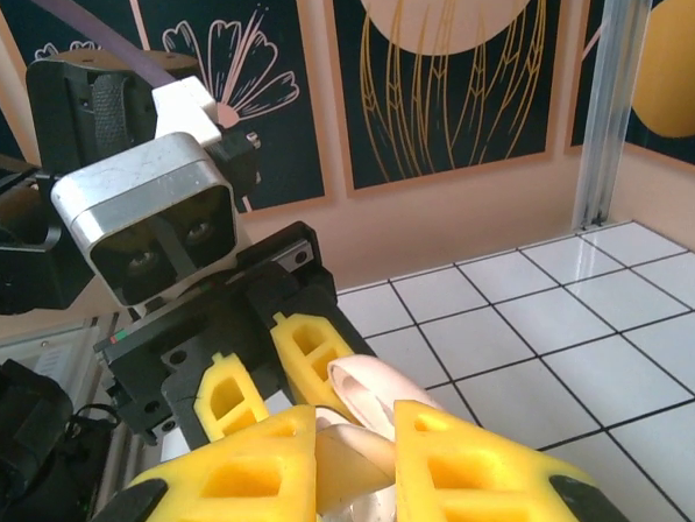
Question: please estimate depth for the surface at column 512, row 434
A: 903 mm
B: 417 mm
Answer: B: 417 mm

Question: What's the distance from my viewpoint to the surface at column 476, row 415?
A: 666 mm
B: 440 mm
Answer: B: 440 mm

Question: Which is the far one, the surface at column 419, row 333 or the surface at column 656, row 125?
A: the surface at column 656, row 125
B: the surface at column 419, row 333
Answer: A: the surface at column 656, row 125

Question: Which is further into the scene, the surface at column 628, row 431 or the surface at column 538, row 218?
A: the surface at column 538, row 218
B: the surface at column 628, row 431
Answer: A: the surface at column 538, row 218

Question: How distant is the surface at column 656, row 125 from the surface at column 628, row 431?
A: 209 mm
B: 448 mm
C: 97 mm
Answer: B: 448 mm

